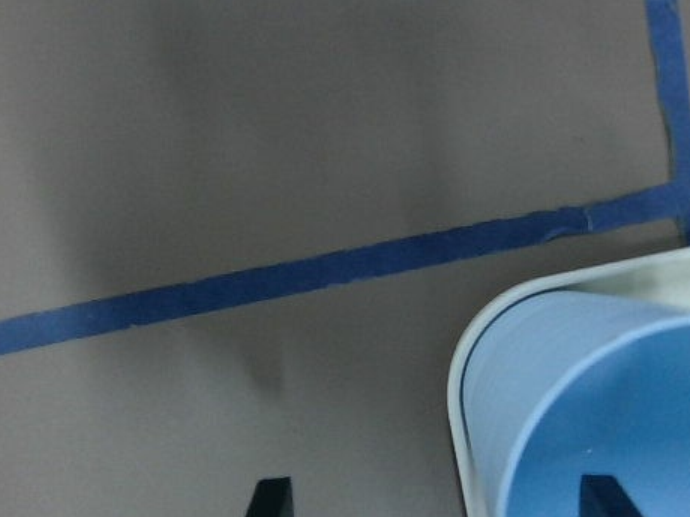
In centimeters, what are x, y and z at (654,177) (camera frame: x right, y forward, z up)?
(9.3, 20.5, 2.4)

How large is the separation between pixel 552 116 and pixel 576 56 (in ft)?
0.060

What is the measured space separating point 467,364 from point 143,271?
9.9 cm

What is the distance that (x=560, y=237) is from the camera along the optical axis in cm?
20.6

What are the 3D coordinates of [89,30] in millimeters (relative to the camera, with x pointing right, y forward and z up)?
(-69, 193, 62)

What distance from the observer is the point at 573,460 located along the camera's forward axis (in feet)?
0.690

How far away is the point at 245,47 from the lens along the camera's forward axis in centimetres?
19.5

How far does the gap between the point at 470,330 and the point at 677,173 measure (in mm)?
79

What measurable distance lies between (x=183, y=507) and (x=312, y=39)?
5.63 inches

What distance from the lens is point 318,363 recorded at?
0.208 m

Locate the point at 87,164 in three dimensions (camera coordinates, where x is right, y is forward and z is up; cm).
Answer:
(-7.1, 19.7, 2.6)

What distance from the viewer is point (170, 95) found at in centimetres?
19.6

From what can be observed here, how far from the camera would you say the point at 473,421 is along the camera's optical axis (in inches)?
7.40

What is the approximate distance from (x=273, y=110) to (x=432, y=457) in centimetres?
11.5

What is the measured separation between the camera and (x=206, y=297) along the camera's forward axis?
0.671 ft

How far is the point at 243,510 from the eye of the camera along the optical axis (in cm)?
21.4

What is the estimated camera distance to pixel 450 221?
204 millimetres

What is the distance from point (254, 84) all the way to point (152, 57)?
0.028 m
